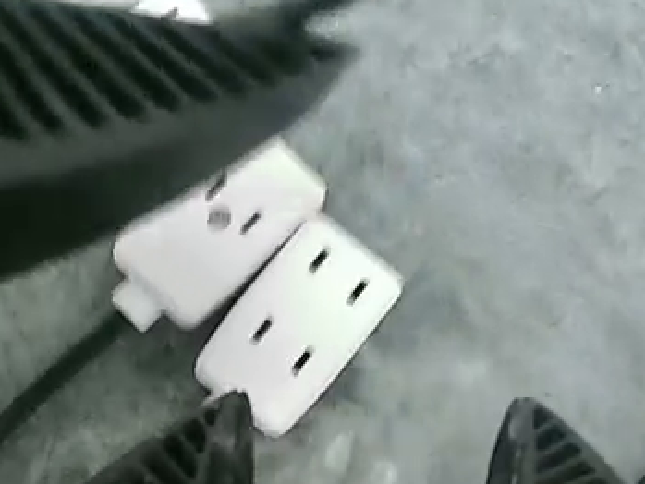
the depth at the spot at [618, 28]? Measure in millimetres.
268mm
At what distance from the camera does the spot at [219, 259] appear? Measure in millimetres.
197mm
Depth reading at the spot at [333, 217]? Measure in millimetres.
227mm
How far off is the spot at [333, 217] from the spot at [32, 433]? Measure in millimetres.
93mm
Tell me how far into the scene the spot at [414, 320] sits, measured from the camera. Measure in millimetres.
221mm
